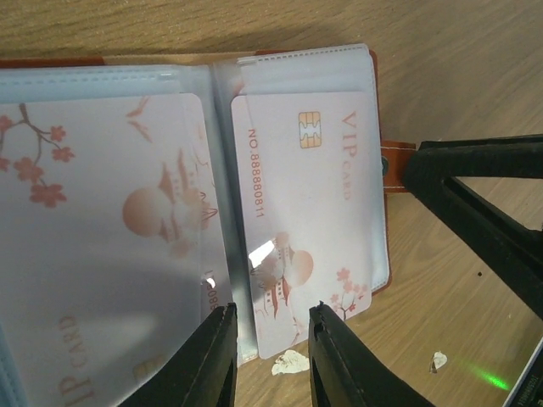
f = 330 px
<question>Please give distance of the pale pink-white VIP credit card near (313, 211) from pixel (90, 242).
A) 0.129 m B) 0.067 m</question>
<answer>B) 0.067 m</answer>
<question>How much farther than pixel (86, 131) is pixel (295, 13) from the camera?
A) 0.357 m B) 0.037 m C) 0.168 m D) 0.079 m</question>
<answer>B) 0.037 m</answer>
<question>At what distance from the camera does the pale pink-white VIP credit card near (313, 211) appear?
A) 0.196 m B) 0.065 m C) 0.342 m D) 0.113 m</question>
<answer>D) 0.113 m</answer>
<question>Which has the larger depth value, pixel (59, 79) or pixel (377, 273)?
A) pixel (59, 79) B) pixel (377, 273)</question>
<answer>B) pixel (377, 273)</answer>
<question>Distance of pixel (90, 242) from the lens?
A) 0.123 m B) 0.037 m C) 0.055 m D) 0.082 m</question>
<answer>D) 0.082 m</answer>
